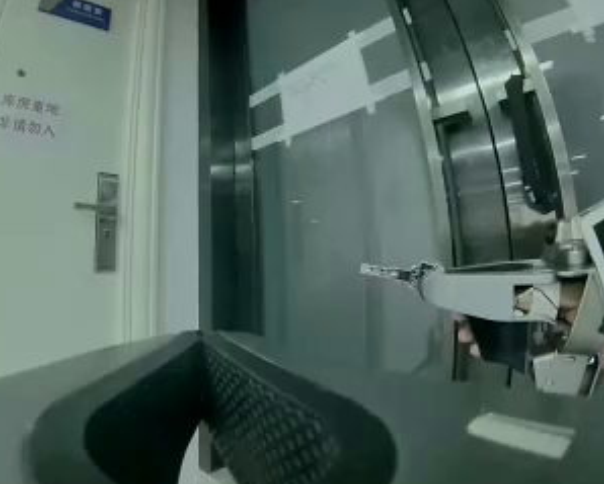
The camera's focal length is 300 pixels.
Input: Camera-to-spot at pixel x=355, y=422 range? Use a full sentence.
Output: The spot at pixel x=355, y=422 is at a depth of 7 cm.
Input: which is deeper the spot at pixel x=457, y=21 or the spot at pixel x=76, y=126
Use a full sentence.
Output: Measured from the camera, the farther of the spot at pixel x=457, y=21 and the spot at pixel x=76, y=126 is the spot at pixel x=76, y=126.
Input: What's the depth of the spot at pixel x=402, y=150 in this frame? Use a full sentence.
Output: The distance from the camera to the spot at pixel x=402, y=150 is 80 cm.
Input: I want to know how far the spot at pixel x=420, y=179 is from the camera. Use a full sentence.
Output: In this image, the depth of the spot at pixel x=420, y=179 is roughly 78 cm.
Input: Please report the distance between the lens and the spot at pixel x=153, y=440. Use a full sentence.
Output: Seen from the camera, the spot at pixel x=153, y=440 lies at a depth of 8 cm.
